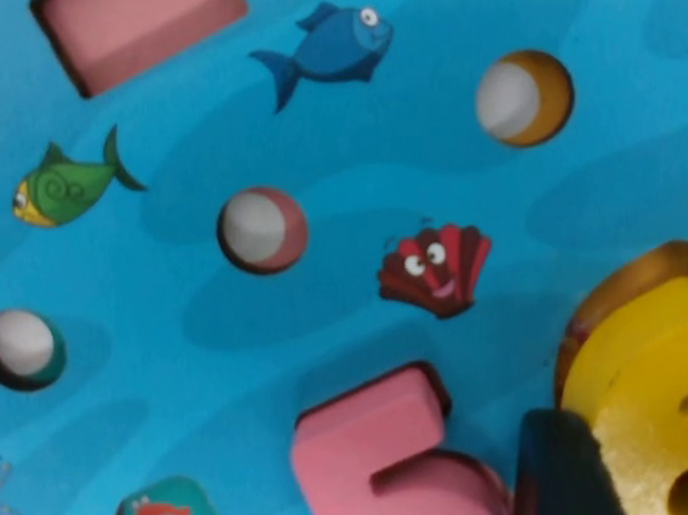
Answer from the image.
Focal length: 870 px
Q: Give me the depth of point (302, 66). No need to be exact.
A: About 0.11 m
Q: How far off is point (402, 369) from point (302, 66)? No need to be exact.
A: About 0.04 m
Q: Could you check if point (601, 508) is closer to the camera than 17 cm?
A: Yep
